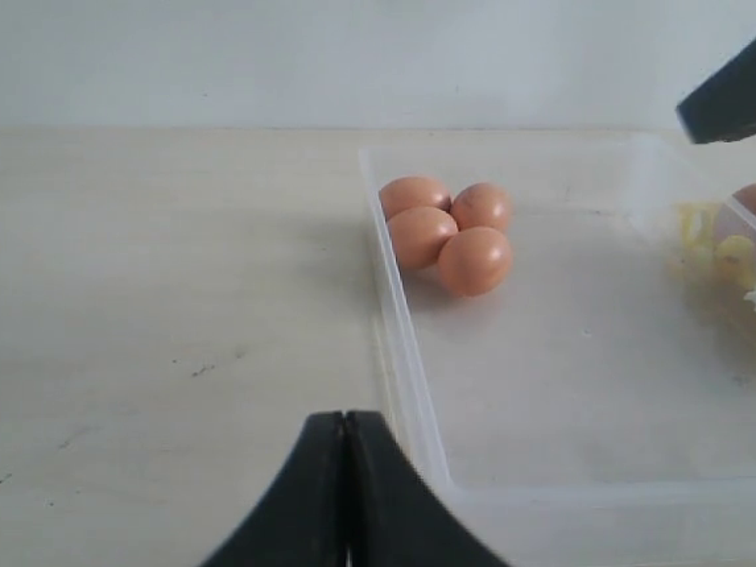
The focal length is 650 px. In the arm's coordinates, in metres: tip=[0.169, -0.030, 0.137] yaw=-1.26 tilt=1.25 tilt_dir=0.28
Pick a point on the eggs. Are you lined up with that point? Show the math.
Eggs: at (445, 239)
Spot straight below the gripper: below the picture
Offset right in the picture ≈ 0.080 m
Offset up in the picture ≈ 0.265 m
Picture right, in the arm's axes = (cos(yaw), sin(yaw)) = (cos(-1.26), sin(-1.26)) = (0.306, -0.952)
Picture up, in the arm's axes = (-sin(yaw), cos(yaw)) = (0.952, 0.306)
Move = offset right * picture right + offset up * picture up = 0.080 * (0.306, -0.952) + 0.265 * (0.952, 0.306) = (0.277, 0.005) m
Goal = tip + move = (0.169, -0.030) + (0.277, 0.005) = (0.446, -0.025) m
Distance to move = sqrt(0.277^2 + 0.005^2) = 0.277 m
Lined up (within 0.02 m)? 0.277 >= 0.02, so no
